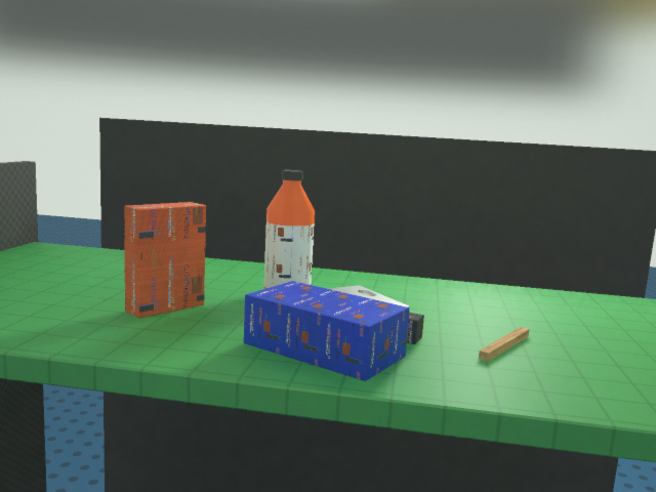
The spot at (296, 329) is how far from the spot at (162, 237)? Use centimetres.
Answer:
approx. 23cm
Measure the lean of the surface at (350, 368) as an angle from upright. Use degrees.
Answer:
approx. 0°
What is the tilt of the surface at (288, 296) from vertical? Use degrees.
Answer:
approx. 90°
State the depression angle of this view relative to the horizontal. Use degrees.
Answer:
approx. 11°
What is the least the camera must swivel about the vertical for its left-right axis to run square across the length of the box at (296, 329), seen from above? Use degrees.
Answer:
approx. 57°
